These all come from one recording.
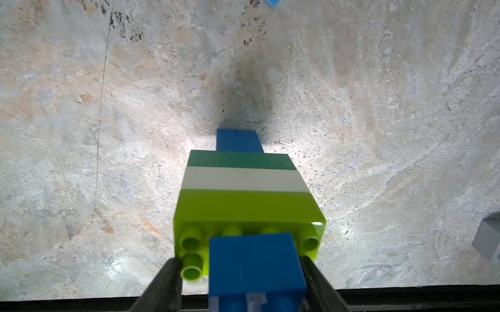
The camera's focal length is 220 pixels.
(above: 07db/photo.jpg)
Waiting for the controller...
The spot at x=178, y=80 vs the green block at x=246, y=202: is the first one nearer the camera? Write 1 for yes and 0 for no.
0

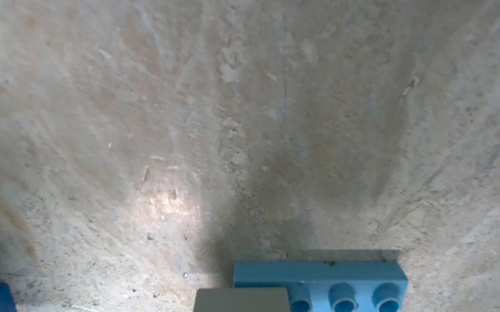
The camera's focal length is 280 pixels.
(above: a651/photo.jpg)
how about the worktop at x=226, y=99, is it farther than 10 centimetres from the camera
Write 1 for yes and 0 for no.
0

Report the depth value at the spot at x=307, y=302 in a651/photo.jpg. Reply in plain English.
Relative to the camera, the spot at x=307, y=302 in a651/photo.jpg sits at a depth of 9.9 centimetres.

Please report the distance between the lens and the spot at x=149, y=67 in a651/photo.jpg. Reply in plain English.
Along the camera's viewing axis, the spot at x=149, y=67 in a651/photo.jpg is 8.1 centimetres out.

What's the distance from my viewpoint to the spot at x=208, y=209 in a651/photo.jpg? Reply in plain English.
The distance between the camera and the spot at x=208, y=209 in a651/photo.jpg comes out to 9.8 centimetres.

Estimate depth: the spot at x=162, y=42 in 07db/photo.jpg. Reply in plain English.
The camera sees the spot at x=162, y=42 in 07db/photo.jpg at a depth of 14.7 centimetres.

